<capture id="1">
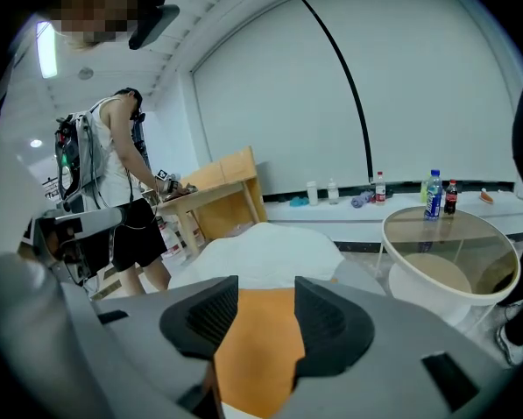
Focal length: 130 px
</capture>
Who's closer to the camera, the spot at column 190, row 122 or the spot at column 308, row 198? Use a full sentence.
Comparing the spot at column 190, row 122 and the spot at column 308, row 198, the smaller distance from the camera belongs to the spot at column 308, row 198.
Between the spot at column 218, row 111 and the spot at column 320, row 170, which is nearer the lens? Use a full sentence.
Between the spot at column 320, row 170 and the spot at column 218, row 111, the one that comes first in depth is the spot at column 320, row 170.
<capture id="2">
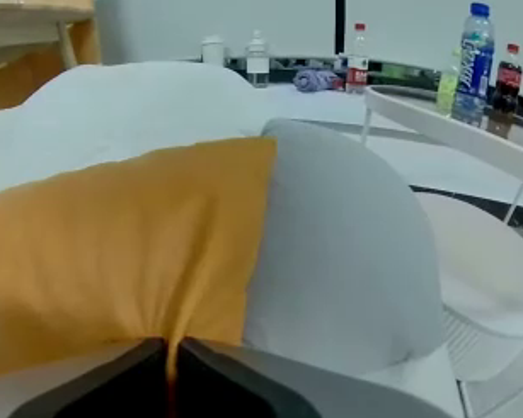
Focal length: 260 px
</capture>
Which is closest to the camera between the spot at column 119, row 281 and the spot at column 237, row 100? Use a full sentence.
Checking the spot at column 119, row 281 against the spot at column 237, row 100, the one with less depth is the spot at column 119, row 281.
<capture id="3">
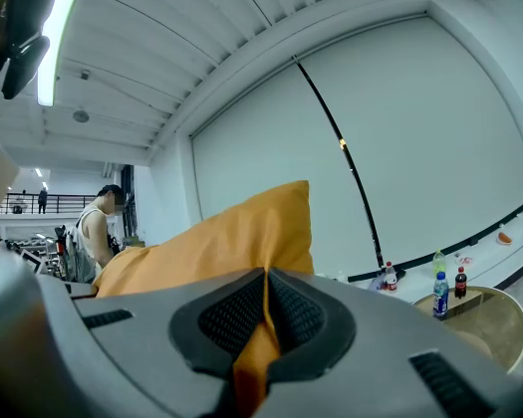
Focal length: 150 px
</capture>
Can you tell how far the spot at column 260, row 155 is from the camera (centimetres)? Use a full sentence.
As far as I can tell, the spot at column 260, row 155 is 137 cm from the camera.
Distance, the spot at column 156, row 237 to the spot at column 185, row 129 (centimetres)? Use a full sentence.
As the crow flies, the spot at column 156, row 237 to the spot at column 185, row 129 is 189 cm.
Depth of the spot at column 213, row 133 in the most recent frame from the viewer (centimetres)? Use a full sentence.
The spot at column 213, row 133 in the most recent frame sits 173 cm from the camera.
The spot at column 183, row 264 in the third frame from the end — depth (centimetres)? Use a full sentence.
The spot at column 183, row 264 in the third frame from the end has a depth from the camera of 134 cm.
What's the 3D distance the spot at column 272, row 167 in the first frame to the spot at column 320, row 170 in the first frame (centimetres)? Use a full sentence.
The actual distance between the spot at column 272, row 167 in the first frame and the spot at column 320, row 170 in the first frame is close to 46 cm.
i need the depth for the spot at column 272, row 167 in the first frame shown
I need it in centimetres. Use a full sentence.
The spot at column 272, row 167 in the first frame shown lies at roughly 125 cm from the camera.
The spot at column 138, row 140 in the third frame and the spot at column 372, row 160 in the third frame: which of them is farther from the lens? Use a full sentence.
Depth comparison of the spot at column 138, row 140 in the third frame and the spot at column 372, row 160 in the third frame: the farther is the spot at column 138, row 140 in the third frame.
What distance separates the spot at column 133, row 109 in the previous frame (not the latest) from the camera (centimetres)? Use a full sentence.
The image puts the spot at column 133, row 109 in the previous frame (not the latest) at a depth of 31 cm.
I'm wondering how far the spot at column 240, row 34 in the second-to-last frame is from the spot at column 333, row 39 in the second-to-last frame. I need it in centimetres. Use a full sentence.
A straight line from the spot at column 333, row 39 in the second-to-last frame to the spot at column 240, row 34 in the second-to-last frame would be 35 cm long.
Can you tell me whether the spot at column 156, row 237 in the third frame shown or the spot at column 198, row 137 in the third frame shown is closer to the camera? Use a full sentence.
Comparing how far the spot at column 156, row 237 in the third frame shown and the spot at column 198, row 137 in the third frame shown are from the camera, the nearer is the spot at column 198, row 137 in the third frame shown.
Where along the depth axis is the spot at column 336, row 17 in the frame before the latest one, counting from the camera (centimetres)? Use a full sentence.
As far as I can tell, the spot at column 336, row 17 in the frame before the latest one is 87 cm from the camera.
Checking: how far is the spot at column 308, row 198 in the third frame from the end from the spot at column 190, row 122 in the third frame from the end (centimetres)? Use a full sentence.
The distance of the spot at column 308, row 198 in the third frame from the end from the spot at column 190, row 122 in the third frame from the end is about 174 cm.
